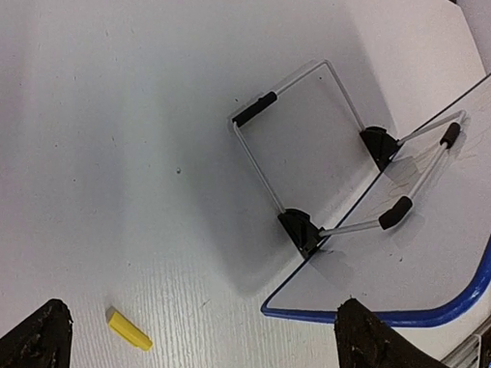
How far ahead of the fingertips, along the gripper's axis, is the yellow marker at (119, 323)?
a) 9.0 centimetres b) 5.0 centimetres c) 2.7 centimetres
a) 9.0 centimetres
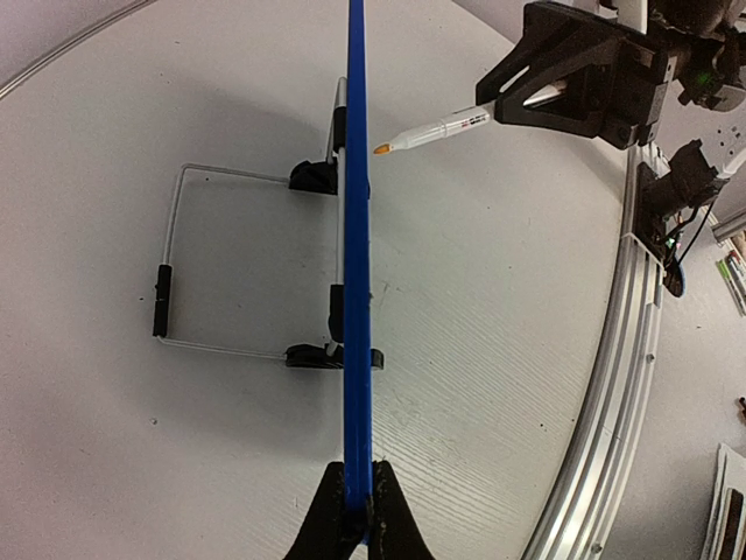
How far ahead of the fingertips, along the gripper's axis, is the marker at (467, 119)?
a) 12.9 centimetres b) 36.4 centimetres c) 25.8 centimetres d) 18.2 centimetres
a) 12.9 centimetres
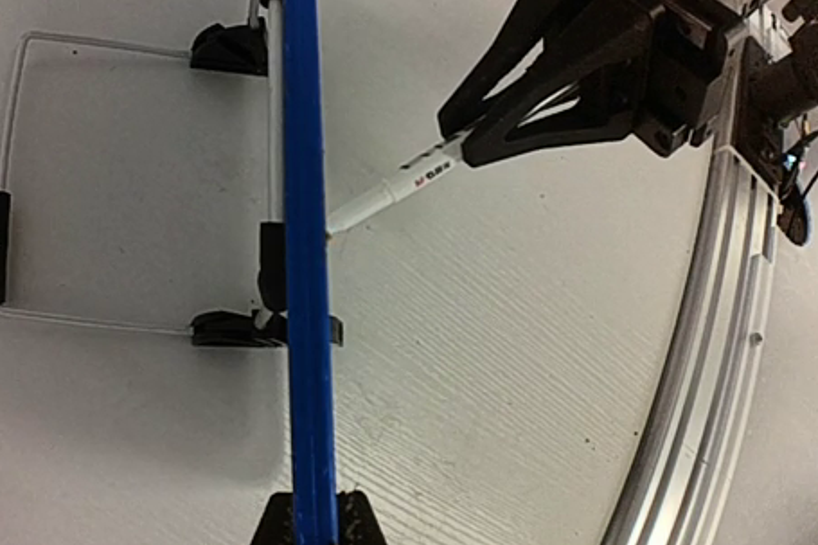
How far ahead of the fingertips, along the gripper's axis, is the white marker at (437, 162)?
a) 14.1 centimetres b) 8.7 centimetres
a) 14.1 centimetres
